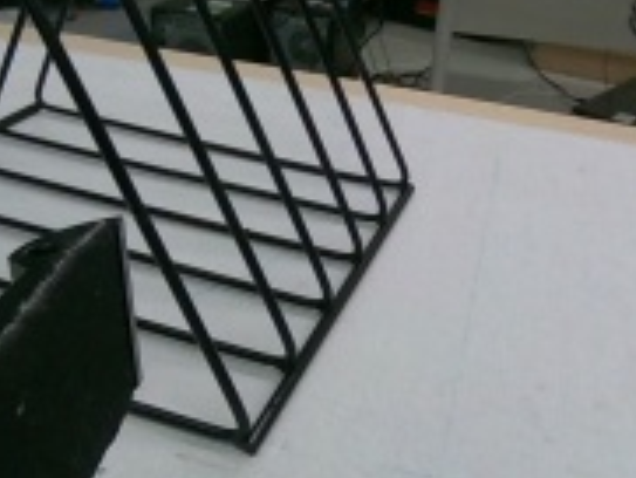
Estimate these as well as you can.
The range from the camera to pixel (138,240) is 28.3 cm.
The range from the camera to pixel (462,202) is 32.4 cm.
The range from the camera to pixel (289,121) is 38.6 cm.
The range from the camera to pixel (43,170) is 32.7 cm.
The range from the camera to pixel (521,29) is 177.4 cm.
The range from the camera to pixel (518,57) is 265.7 cm.
